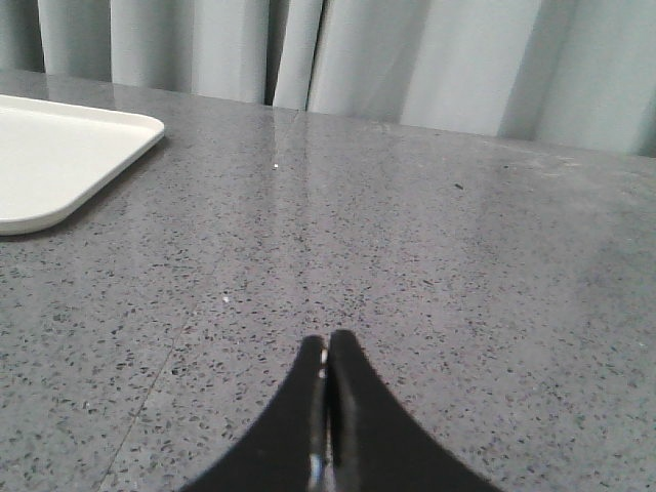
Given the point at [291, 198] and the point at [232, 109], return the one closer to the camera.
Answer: the point at [291, 198]
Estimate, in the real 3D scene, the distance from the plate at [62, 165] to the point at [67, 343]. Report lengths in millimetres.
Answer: 205 mm
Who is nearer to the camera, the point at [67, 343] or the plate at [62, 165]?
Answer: the point at [67, 343]
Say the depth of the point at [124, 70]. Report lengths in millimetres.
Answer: 620 mm
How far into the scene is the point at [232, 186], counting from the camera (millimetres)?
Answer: 386 mm
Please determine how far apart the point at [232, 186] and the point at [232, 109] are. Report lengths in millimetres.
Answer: 220 mm
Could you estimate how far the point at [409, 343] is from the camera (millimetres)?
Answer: 244 mm
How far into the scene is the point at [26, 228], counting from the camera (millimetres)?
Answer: 281 mm
